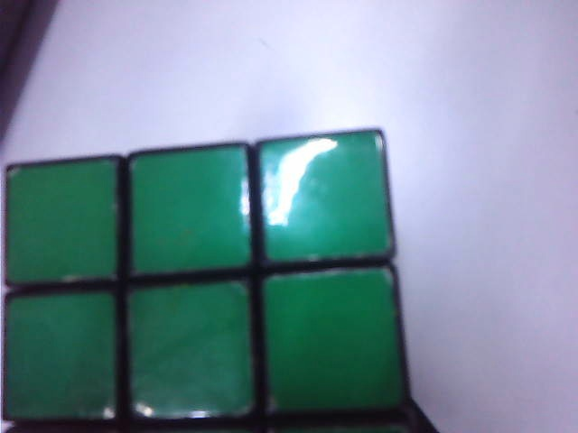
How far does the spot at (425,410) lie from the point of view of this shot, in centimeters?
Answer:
10.7 centimeters from the camera.
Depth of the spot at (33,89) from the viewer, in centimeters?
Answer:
About 13.9 centimeters.
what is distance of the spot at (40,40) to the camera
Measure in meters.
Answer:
It's 0.140 meters away.
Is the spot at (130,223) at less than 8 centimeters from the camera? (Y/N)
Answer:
Y
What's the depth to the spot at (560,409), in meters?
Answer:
The camera is 0.101 meters from the spot at (560,409).
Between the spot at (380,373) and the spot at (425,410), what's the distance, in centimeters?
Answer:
About 6.3 centimeters, straight-line.
